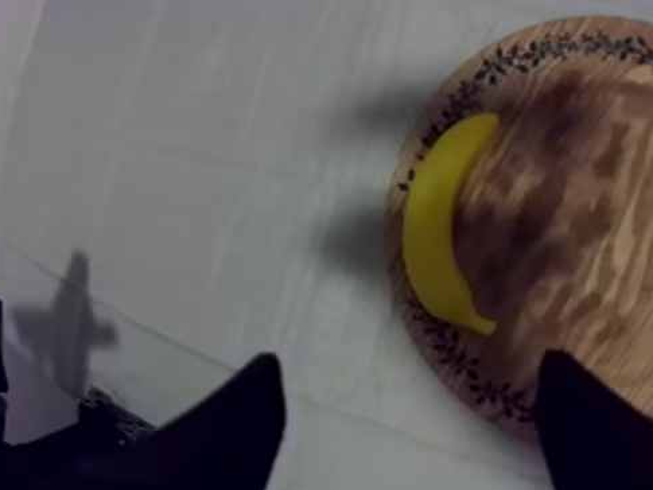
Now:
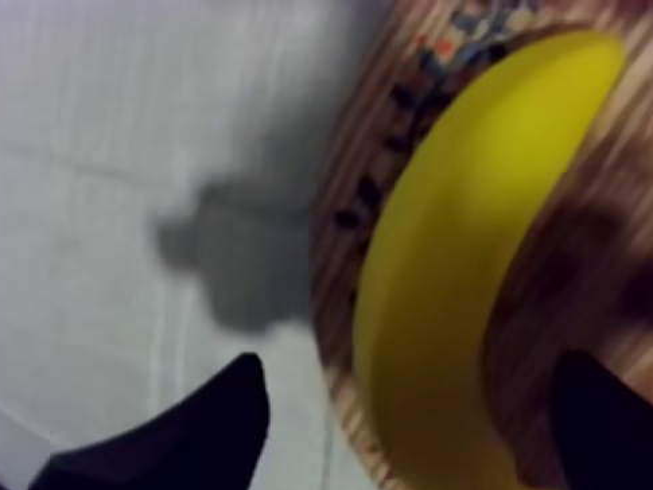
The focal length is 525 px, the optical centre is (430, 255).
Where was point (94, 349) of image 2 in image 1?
[258, 270]
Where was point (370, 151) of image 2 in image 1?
[414, 160]
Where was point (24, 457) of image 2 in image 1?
[163, 370]
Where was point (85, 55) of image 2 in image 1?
[288, 122]
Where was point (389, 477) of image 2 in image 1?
[413, 321]
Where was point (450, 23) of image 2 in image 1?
[443, 114]
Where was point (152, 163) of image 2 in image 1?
[318, 170]
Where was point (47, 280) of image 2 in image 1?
[238, 232]
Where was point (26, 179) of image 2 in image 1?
[239, 178]
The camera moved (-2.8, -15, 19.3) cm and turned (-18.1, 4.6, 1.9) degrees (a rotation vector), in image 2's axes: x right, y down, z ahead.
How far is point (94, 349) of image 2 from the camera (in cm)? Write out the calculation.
Same point in image 1: (258, 270)
Lens distortion: too large to triangulate
Estimated depth ~ 19.2 cm
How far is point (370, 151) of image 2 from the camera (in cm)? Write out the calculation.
Same point in image 1: (414, 160)
Lens distortion: small
Corrected for the turn = (414, 160) rotated by (18.1, -4.6, -1.9) degrees = (360, -28)
Shift in y = -28 - 151 = -179 px
Pixels from centre = -28 - 255 = -283 px
Depth = (focal length * move down - pixels from centre * move ahead) / shift = (525 * (-15) - (-283) * 19.3) / (-179) = (-7875 - (-5461.9)) / (-179) = -2413.1 / (-179) = 13.5 cm
